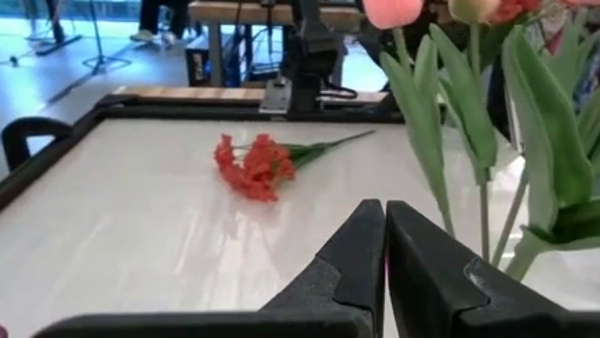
Q: Which lies at the greater depth: pixel (309, 153) or pixel (37, 93)? Answer in a sentence.
A: Between pixel (309, 153) and pixel (37, 93), the one lying at greater depth is pixel (37, 93).
Q: Compute the depth of pixel (306, 141) in camera coordinates. Answer in a sentence.
A: The z-distance from the camera to pixel (306, 141) is 74.6 centimeters.
Q: What depth does the camera see pixel (460, 298) at? Answer in a sentence.
A: Pixel (460, 298) sits 6.0 centimeters from the camera.
